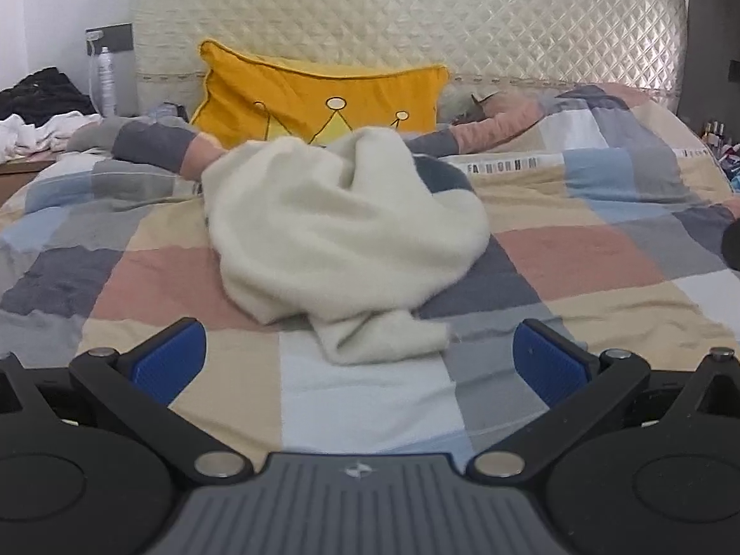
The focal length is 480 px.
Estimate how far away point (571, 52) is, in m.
1.304
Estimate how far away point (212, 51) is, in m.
1.146
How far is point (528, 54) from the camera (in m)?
1.303
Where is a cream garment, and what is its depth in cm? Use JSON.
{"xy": [343, 234], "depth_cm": 59.7}
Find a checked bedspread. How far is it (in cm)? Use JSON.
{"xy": [584, 259], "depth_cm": 66.6}
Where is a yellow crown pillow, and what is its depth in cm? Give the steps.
Pixel: (318, 103)
Edges: (205, 92), (436, 118)
Apparent span = √((436 - 205)² + (118 - 92)²) = 232 px
True span ≈ 59.5 cm
Distance from the camera = focal length · true span / apparent span = 480 · 59.5 / 232 = 123.1 cm
